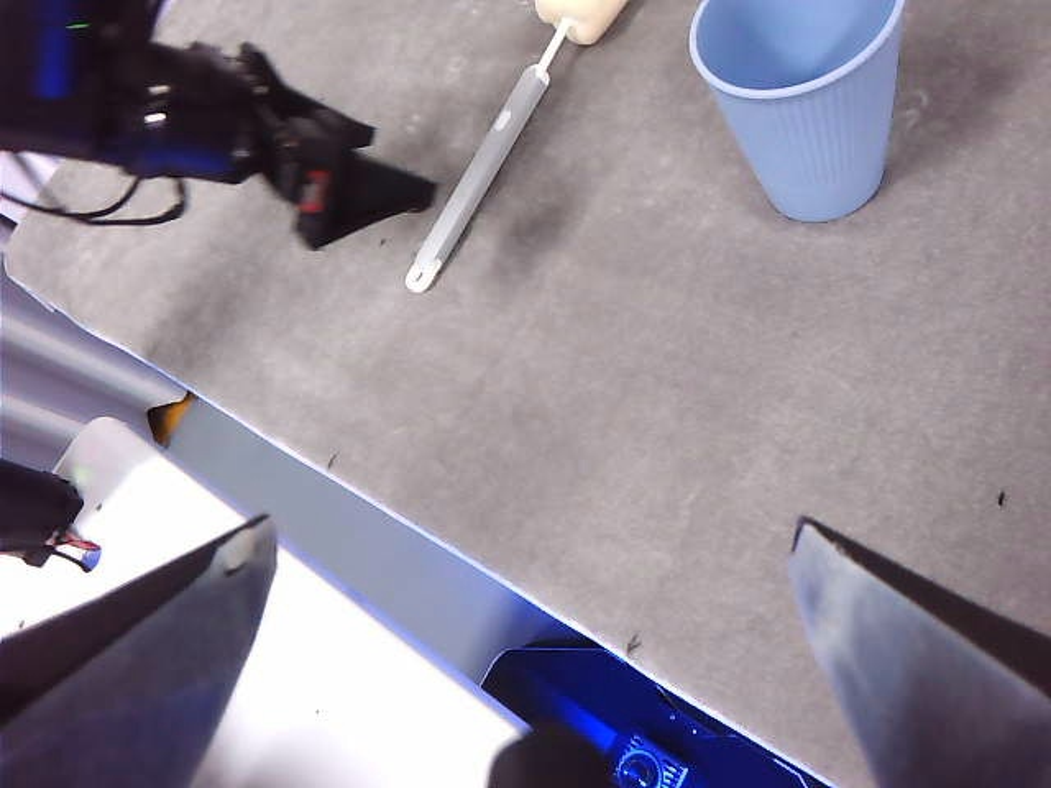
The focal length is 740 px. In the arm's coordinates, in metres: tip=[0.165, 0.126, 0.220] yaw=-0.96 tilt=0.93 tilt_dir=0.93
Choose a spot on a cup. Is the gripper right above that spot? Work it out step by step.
Cup: pixel (800, 97)
Spot straight below the gripper: (738, 682)
Gap right in the picture ≈ 0.066 m
Gap up in the picture ≈ 0.194 m
Picture right, in the arm's axes = (cos(yaw), sin(yaw)) = (cos(-0.96), sin(-0.96)) = (0.574, -0.819)
Picture up, in the arm's axes = (-sin(yaw), cos(yaw)) = (0.819, 0.574)
Move = gap right × picture right + gap up × picture up = 0.066 × (0.574, -0.819) + 0.194 × (0.819, 0.574) = (0.197, 0.057) m
New position = tip + move = (0.165, 0.126) + (0.197, 0.057) = (0.362, 0.183) m
Length of the move = √(0.197² + 0.057²) = 0.205 m
Lined up (within 0.02 m)? 0.205 ≥ 0.02, so no
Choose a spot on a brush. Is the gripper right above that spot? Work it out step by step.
Brush: pixel (485, 163)
Spot straight below the gripper: (738, 682)
Gap right in the picture ≈ -0.118 m
Gap up in the picture ≈ 0.317 m
Picture right, in the arm's axes = (cos(yaw), sin(yaw)) = (cos(-0.96), sin(-0.96)) = (0.574, -0.819)
Picture up, in the arm's axes = (-sin(yaw), cos(yaw)) = (0.819, 0.574)
Move = gap right × picture right + gap up × picture up = -0.118 × (0.574, -0.819) + 0.317 × (0.819, 0.574) = (0.192, 0.279) m
New position = tip + move = (0.165, 0.126) + (0.192, 0.279) = (0.357, 0.405) m
Length of the move = √(0.192² + 0.279²) = 0.339 m
Lined up (within 0.02 m)? 0.339 ≥ 0.02, so no
